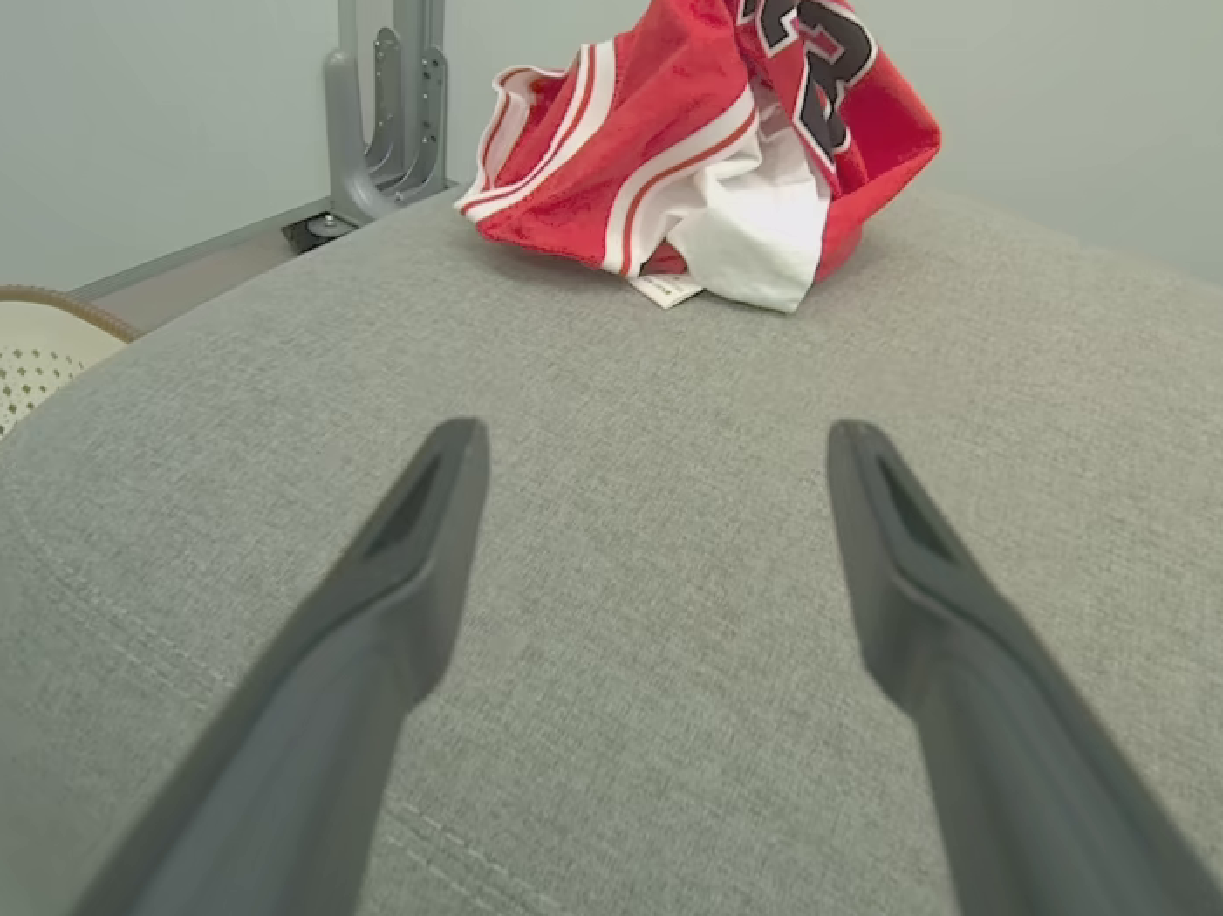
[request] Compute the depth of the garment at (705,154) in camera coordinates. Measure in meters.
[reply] 0.324
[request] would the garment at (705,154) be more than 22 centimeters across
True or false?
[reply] false
